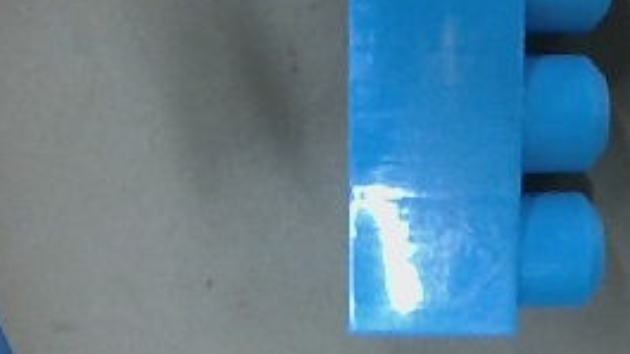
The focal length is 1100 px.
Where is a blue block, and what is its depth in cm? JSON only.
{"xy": [457, 112], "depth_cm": 23.3}
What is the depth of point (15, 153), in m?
0.262
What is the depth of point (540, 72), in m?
0.239
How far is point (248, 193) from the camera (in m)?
0.265
